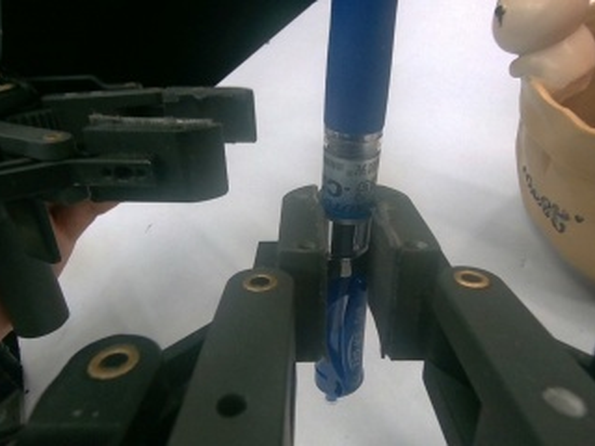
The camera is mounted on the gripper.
measured depth of the blue pen at (x=357, y=84)	7 cm.
measured depth of the point at (x=534, y=179)	15 cm.
measured depth of the point at (x=575, y=274)	16 cm.
measured depth of the point at (x=251, y=151)	34 cm.
